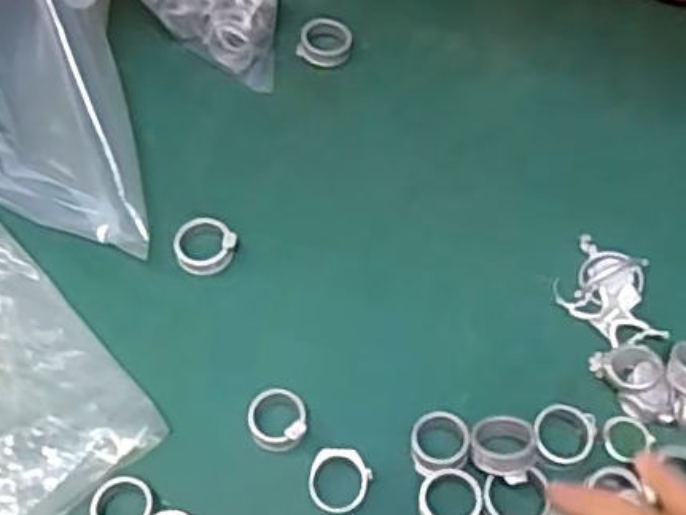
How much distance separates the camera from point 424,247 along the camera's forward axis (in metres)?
0.40

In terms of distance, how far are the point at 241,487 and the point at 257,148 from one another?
0.546 feet

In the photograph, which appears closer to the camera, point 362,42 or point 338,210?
point 338,210

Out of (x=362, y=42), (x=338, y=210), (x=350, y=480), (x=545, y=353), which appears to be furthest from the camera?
(x=362, y=42)

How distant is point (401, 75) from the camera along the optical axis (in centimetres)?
45.2

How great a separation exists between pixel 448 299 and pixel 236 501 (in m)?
0.12

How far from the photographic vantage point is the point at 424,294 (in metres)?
0.39

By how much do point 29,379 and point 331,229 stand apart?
14.2 cm

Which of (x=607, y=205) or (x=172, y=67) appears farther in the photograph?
(x=172, y=67)

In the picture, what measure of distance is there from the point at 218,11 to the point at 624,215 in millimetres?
219

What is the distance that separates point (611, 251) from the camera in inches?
15.30

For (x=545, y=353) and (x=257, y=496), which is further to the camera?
(x=545, y=353)

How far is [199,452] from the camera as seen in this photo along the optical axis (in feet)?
1.13

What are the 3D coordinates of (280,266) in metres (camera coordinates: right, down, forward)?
(-0.027, 0.004, 0.396)

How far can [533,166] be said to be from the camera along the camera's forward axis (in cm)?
41.7

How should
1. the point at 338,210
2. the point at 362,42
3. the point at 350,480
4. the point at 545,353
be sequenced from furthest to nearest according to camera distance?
1. the point at 362,42
2. the point at 338,210
3. the point at 545,353
4. the point at 350,480

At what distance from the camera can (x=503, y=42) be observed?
453mm

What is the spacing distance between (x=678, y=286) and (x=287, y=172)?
0.18 m

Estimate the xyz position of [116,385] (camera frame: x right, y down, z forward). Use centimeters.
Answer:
(-8.9, 5.0, 35.6)

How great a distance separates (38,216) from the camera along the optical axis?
1.317 feet

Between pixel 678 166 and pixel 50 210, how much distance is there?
0.940 ft

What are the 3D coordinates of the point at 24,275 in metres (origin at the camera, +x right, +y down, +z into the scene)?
(-0.135, 0.008, 0.386)

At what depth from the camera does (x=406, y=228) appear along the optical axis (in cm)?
40.7
